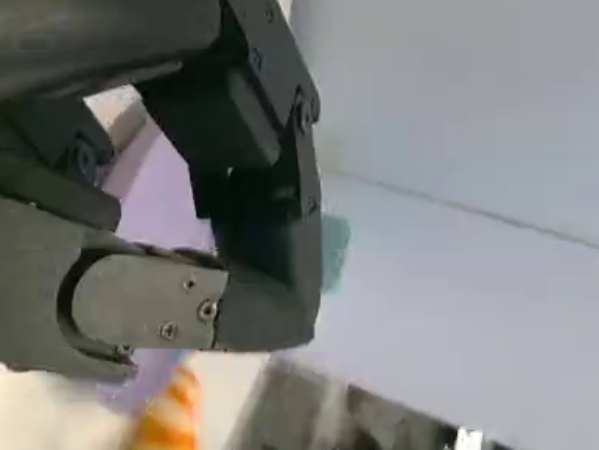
[request] Which one is more in the foreground, the surface at x=546, y=323 or the surface at x=542, y=116?
[reply] The surface at x=542, y=116
[request] Estimate how far from the lens the surface at x=504, y=354 is. Use centimetres.
[reply] 76.4 cm
[request] Who's closer to the camera, the surface at x=167, y=210 or the surface at x=423, y=368?
[reply] The surface at x=167, y=210
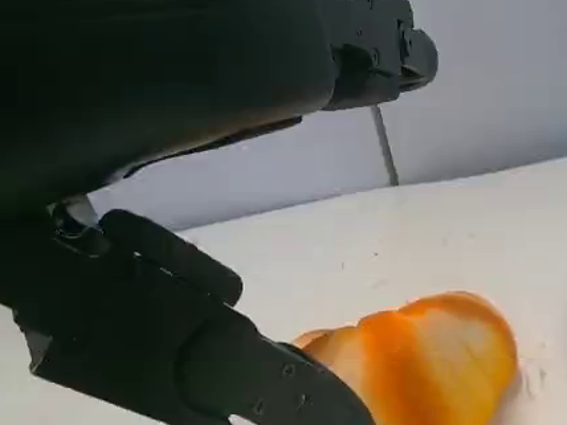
[request] Which one is more in the foreground, the surface at x=62, y=420 or the surface at x=449, y=60?
[reply] The surface at x=62, y=420
[request] Estimate how far from the lens the surface at x=419, y=397 is. Use centimetres.
[reply] 18.0 cm
[request] Who's closer to the camera, the surface at x=343, y=319 or the surface at x=484, y=105?
[reply] The surface at x=343, y=319
